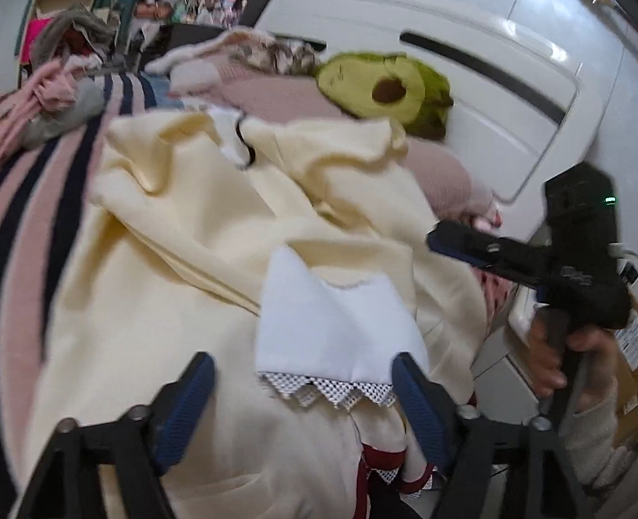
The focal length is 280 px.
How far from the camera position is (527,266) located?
126 millimetres

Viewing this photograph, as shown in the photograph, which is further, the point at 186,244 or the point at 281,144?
the point at 281,144

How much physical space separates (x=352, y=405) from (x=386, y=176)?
24.0 centimetres

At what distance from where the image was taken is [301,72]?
682mm

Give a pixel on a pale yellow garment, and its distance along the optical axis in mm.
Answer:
(196, 210), 202 mm

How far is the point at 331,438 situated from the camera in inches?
5.61

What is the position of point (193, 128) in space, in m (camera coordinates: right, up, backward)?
(-0.112, 0.122, -0.217)

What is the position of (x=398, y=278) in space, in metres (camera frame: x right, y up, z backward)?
(0.065, -0.015, -0.224)

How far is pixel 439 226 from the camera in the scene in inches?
6.70

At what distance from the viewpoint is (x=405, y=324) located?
182 mm

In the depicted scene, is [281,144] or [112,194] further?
[281,144]

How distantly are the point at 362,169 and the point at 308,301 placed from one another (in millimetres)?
185

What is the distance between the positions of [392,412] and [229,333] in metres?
0.121

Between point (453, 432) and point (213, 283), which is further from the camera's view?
point (213, 283)

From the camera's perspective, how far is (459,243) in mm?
162

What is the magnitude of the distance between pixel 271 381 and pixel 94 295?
0.128m

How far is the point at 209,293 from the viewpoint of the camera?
0.163 m

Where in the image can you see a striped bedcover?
(0, 229)

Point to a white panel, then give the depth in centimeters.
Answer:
[332,334], 15.9 centimeters

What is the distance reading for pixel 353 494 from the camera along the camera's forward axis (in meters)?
0.127
